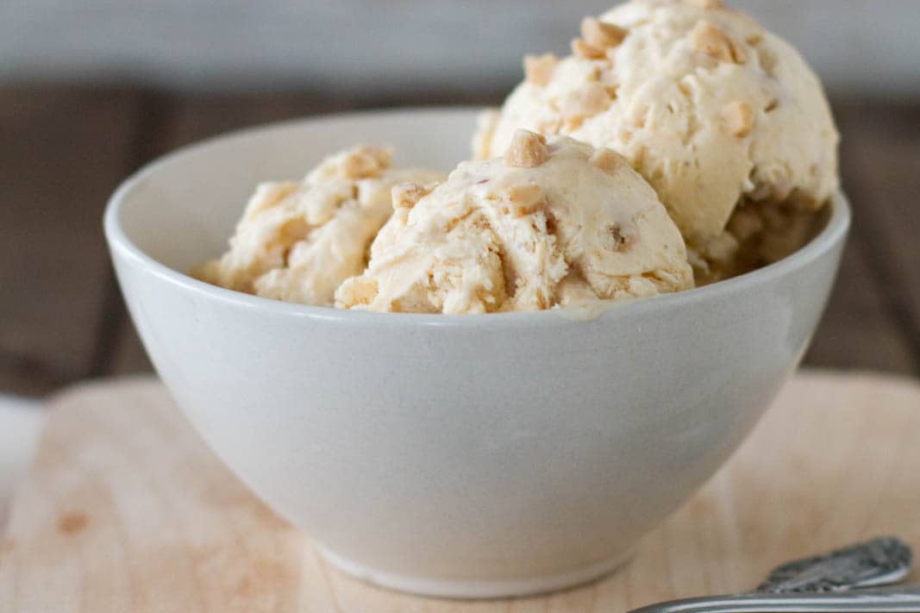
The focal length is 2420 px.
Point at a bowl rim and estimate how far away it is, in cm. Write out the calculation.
Pixel: (438, 322)
Endpoints: (103, 222), (835, 247)
Span in the image = sqrt((835 - 103)**2 + (247 - 222)**2) = 732 px
Real span ~ 12.4 cm
Distance from the camera = focal length * real span / span in the image = 2420 * 12.4 / 732 = 41.0 cm
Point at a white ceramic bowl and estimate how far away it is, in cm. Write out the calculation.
Pixel: (452, 389)
Endpoints: (129, 308), (731, 445)
Span in the image = sqrt((731 - 129)**2 + (445 - 308)**2) = 617 px
Real span ~ 10.5 cm
Distance from the camera = focal length * real span / span in the image = 2420 * 10.5 / 617 = 41.2 cm
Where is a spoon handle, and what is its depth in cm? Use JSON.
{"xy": [778, 581], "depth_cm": 43.7}
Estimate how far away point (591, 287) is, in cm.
40.4
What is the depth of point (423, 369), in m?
0.39
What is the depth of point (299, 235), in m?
0.45
